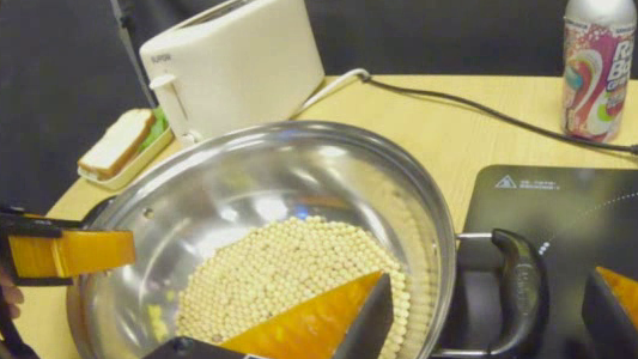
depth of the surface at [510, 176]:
25.2 cm.
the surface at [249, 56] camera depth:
38.5 cm.
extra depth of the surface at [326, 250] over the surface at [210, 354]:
16.3 cm.
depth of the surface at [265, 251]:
27.5 cm.
